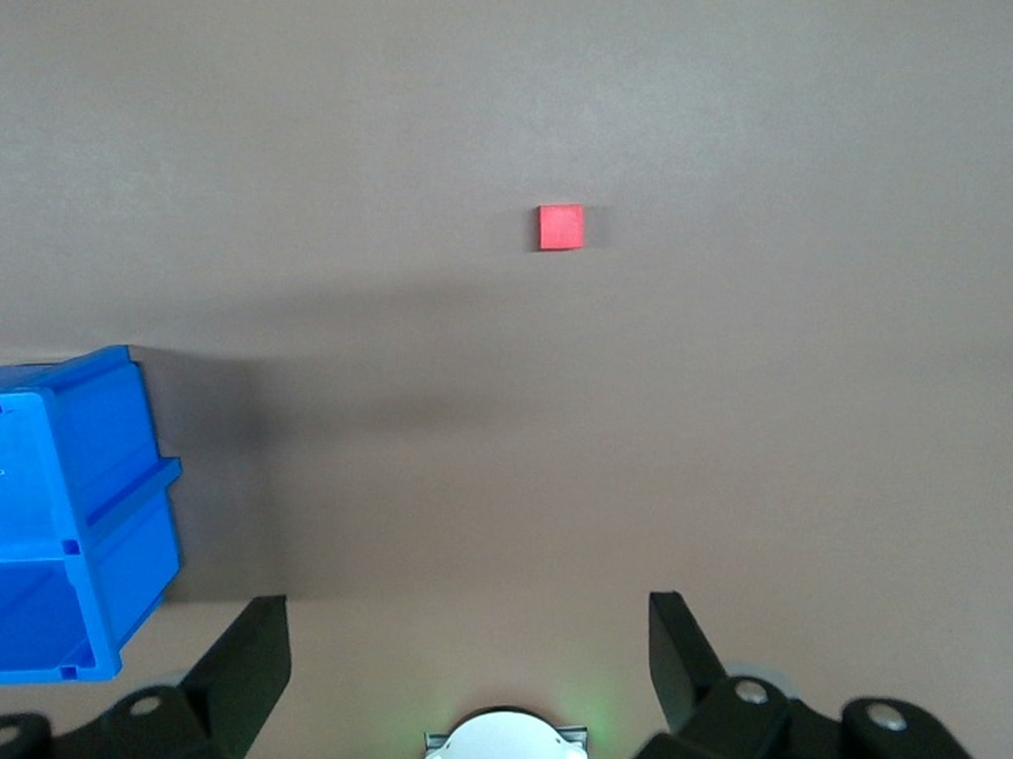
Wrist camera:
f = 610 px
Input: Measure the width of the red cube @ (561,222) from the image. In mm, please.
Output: Close to 36mm.
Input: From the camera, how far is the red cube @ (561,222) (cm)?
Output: About 50.9cm from the camera.
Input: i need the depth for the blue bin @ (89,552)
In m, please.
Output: About 0.468m from the camera.
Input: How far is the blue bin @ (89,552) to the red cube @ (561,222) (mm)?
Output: The distance is about 454mm.
